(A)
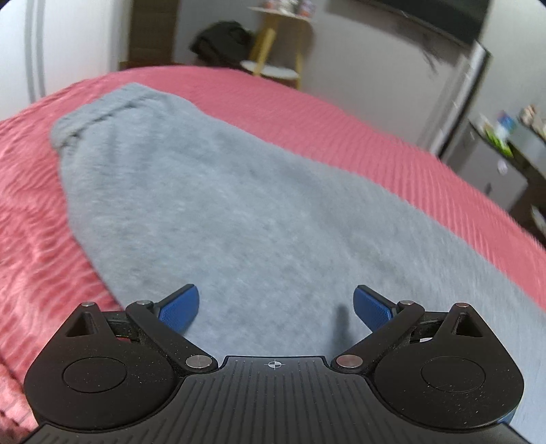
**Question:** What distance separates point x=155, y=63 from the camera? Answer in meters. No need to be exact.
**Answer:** 2.1 m

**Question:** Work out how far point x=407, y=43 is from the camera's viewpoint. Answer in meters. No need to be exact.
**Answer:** 1.2 m

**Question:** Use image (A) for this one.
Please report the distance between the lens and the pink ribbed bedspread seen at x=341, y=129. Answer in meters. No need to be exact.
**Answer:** 0.5 m

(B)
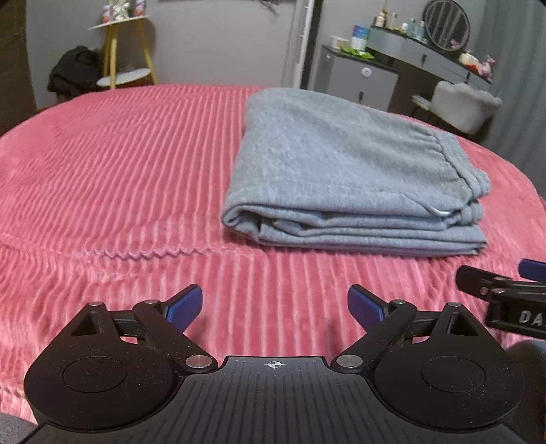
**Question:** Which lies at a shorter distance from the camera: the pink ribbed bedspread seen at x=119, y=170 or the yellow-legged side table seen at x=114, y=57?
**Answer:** The pink ribbed bedspread

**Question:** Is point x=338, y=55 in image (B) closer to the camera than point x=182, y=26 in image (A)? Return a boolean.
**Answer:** True

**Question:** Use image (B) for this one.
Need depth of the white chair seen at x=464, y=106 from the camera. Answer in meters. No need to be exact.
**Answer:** 1.1 m

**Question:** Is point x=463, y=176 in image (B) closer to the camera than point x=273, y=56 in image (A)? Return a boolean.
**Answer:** True

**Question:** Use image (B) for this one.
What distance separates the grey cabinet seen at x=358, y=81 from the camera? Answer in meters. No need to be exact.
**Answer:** 1.3 m

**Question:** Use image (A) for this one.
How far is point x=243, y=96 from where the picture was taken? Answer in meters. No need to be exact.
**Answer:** 0.5 m

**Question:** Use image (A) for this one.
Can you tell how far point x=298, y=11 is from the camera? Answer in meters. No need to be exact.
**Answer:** 1.2 m

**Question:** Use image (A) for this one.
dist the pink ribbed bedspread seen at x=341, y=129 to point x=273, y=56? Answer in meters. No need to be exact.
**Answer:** 1.7 m

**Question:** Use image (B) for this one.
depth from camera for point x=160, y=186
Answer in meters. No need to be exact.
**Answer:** 0.3 m

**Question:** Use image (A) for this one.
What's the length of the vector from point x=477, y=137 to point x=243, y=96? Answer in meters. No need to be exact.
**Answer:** 1.4 m

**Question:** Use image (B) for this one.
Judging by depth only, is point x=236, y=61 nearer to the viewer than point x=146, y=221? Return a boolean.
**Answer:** False

